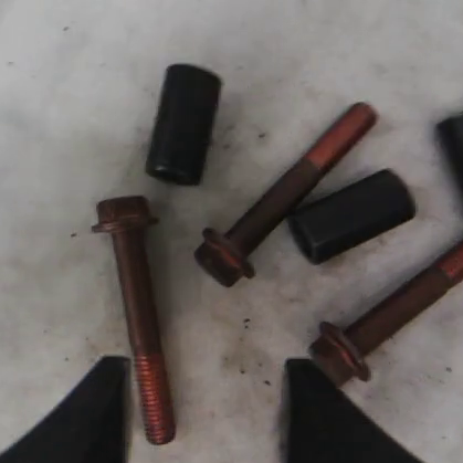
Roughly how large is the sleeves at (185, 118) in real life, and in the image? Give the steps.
Real size: about 3.5 cm
Endpoints: (171, 182), (197, 67)
Size in pixels = sqrt((197 - 171)^2 + (182 - 67)^2) = 118 px
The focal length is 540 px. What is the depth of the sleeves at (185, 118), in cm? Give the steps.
Depth = focal length * real size / size in pixels = 540 * 3.5 / 118 = 16.0 cm
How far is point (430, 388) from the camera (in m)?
0.172
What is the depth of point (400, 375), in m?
0.172
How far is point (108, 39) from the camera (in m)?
0.175
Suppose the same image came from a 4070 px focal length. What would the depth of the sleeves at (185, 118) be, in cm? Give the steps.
Depth = focal length * real size / size in pixels = 4070 * 3.5 / 118 = 120.7 cm
